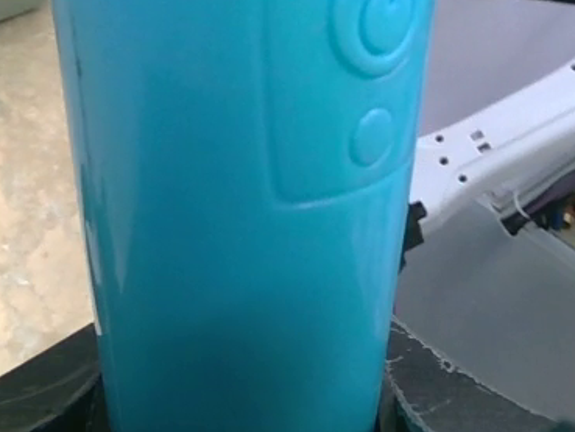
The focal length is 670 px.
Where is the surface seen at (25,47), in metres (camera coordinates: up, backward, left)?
(0.144, -0.564, 0.223)

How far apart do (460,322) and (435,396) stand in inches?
25.23

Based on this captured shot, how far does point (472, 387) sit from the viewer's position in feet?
0.279

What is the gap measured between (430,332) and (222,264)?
2.050 ft

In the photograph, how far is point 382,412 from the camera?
7.4cm

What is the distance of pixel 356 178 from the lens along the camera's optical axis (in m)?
0.062

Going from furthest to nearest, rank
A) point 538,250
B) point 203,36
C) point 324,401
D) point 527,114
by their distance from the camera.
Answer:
1. point 538,250
2. point 527,114
3. point 324,401
4. point 203,36

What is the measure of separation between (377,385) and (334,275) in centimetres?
2.1

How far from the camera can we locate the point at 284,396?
71 millimetres

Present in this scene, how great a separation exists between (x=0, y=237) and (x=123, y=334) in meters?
0.440

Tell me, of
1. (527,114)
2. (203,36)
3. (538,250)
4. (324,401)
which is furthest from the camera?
(538,250)

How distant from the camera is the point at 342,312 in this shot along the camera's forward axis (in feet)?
0.227

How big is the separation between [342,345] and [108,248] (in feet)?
0.085

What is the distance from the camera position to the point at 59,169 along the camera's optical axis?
1.718 feet

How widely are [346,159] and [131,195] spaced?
0.020 metres

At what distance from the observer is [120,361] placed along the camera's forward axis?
7.3 cm

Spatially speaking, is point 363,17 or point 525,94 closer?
point 363,17

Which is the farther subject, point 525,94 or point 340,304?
point 525,94

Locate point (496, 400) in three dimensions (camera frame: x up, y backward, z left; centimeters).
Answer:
(-2.1, -7.9, -2.4)

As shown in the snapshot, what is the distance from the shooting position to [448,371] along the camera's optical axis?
90 millimetres

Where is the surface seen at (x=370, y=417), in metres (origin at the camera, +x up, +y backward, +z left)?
(-0.023, -0.079, -0.009)

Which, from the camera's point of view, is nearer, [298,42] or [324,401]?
[298,42]

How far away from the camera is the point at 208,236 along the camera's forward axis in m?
0.061
